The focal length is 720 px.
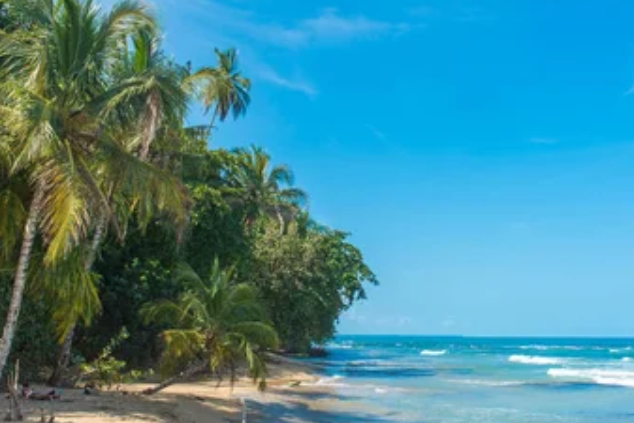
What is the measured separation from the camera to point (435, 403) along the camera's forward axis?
79.9 ft

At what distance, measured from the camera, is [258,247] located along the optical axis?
3409cm

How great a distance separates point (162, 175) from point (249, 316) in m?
5.42

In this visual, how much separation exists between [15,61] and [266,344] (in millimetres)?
8039

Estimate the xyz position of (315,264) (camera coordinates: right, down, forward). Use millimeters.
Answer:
(-114, 2498, 34855)

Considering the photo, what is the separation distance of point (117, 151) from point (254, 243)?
22.1 meters

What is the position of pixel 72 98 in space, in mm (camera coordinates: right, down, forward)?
(-4055, -1868, 11677)

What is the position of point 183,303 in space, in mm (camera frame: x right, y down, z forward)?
(-3039, 2074, 16422)

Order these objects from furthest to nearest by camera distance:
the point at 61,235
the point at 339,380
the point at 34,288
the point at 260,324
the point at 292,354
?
the point at 292,354
the point at 339,380
the point at 260,324
the point at 34,288
the point at 61,235

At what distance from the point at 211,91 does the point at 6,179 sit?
7198 millimetres

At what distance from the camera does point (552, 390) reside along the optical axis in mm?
32160

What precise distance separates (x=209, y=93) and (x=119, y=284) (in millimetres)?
6573

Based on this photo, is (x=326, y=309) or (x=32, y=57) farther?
(x=326, y=309)

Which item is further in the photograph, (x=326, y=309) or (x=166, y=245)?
(x=326, y=309)

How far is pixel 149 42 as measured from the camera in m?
13.7

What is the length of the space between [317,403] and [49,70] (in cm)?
1403

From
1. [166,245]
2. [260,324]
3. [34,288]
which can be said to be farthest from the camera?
[166,245]

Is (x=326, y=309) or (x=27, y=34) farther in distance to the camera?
(x=326, y=309)

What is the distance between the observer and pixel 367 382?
32.6 metres

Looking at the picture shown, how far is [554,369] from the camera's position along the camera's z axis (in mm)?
49753

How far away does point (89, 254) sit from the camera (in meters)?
15.6

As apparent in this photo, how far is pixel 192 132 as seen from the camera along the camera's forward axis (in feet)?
71.2

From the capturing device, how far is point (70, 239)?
36.4 ft
